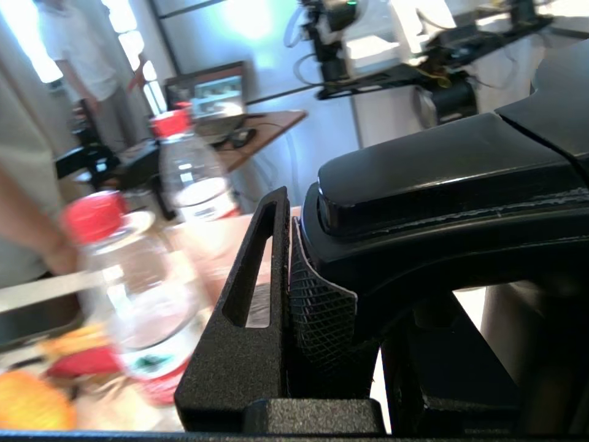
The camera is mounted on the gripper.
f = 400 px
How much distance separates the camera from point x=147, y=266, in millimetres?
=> around 251 mm
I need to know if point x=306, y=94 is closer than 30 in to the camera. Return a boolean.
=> false
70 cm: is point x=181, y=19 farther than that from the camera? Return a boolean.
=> true
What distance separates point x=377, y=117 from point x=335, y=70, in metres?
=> around 0.432 m
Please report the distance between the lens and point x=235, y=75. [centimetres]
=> around 138.3 cm
